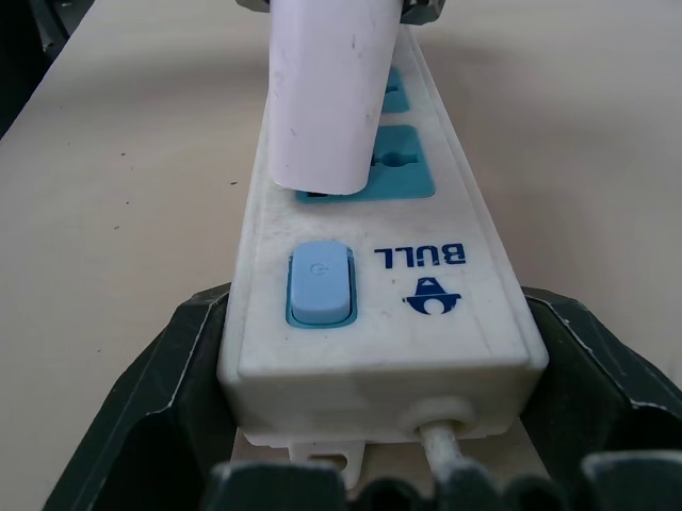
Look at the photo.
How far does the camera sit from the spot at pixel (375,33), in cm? 7.6 centimetres
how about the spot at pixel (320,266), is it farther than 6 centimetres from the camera yes
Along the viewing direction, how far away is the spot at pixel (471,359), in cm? 6.6 centimetres
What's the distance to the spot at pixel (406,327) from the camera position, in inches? 2.7 inches
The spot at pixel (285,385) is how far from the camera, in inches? 2.6 inches
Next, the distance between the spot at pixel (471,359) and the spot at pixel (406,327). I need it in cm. 1.1 centimetres
